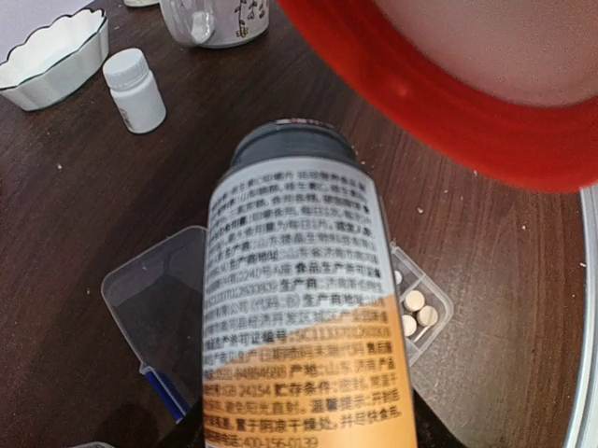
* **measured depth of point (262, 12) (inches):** 9.4
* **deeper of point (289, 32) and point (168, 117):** point (289, 32)
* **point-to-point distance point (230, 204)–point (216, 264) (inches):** 0.5
